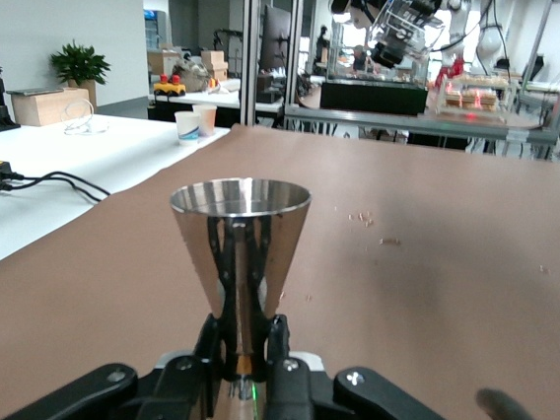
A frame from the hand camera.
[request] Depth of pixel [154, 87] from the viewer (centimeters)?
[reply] About 193.1 cm
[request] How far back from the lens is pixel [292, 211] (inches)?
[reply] About 4.4 in
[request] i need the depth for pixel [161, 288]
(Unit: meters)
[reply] About 0.431 m
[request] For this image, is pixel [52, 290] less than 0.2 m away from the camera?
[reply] No
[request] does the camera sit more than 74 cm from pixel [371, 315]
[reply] No
